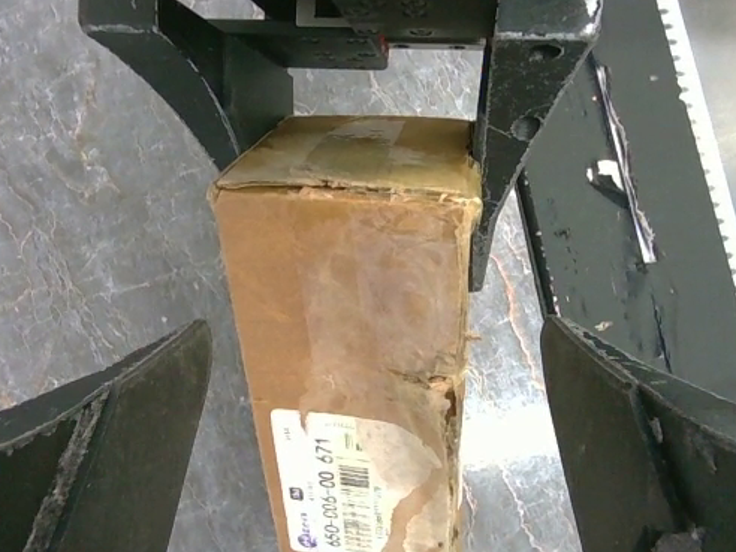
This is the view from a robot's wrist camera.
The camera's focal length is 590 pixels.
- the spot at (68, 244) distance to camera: 34.1 centimeters
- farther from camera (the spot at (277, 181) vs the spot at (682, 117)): the spot at (682, 117)
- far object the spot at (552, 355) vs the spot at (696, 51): the spot at (696, 51)
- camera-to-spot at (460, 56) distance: 36.5 centimeters
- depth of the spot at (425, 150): 17.3 centimeters
